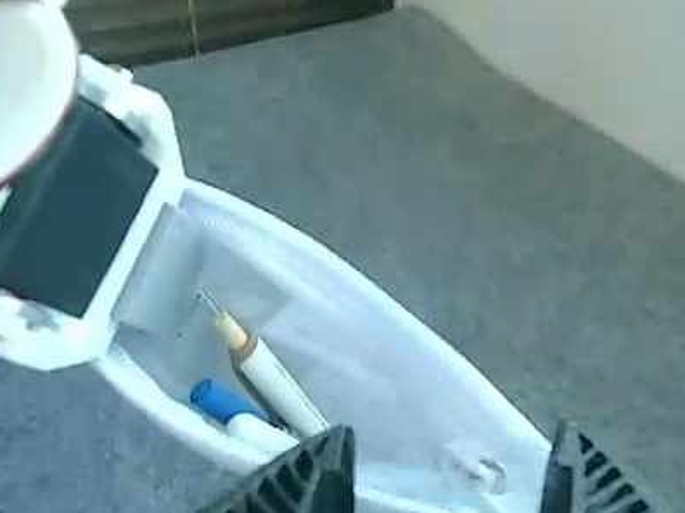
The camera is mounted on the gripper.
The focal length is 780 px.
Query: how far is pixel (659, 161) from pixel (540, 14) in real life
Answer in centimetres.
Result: About 14.9 cm.
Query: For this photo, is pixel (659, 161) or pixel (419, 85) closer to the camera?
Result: Pixel (659, 161).
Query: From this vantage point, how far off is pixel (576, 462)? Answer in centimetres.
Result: About 11.1 cm.
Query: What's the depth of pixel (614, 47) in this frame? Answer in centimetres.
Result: About 53.4 cm.
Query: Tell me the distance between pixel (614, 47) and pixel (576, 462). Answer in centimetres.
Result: About 48.3 cm.
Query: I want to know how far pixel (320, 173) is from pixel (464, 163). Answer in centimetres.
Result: About 9.7 cm.
